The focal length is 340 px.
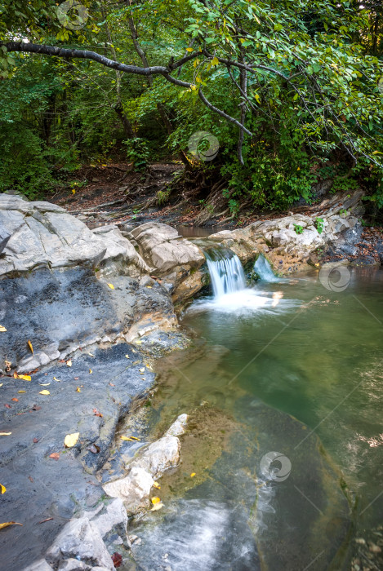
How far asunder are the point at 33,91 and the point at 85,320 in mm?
15200

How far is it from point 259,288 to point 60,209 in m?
4.98

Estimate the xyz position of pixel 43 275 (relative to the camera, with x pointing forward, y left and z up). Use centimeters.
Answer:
(457, 199, 14)

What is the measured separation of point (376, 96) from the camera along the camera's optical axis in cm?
638

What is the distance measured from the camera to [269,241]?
966cm

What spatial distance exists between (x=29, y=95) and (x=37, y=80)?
6.41ft

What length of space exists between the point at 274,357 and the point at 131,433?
2.53 metres

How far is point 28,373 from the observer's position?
3.93 meters

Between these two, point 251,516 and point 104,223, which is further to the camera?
point 104,223

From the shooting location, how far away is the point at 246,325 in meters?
6.34

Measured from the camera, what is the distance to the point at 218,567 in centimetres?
221

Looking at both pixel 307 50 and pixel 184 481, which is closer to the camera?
pixel 184 481

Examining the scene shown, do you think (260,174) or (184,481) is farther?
(260,174)

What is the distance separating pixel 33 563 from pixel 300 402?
10.2ft

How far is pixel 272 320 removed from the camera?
6.49m

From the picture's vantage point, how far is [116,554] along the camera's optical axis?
2098 mm

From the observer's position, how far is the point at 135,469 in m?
2.80

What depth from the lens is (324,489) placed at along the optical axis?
9.23ft

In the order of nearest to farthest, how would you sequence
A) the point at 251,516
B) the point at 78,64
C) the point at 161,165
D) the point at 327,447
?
the point at 251,516 → the point at 327,447 → the point at 78,64 → the point at 161,165

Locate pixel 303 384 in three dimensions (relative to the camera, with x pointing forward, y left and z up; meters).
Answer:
(4.36, -1.43, -1.27)

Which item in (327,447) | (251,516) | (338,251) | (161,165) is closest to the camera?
(251,516)

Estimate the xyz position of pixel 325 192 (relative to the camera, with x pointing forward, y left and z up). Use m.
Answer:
(11.40, -4.49, 3.14)

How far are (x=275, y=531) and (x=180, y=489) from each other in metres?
0.77
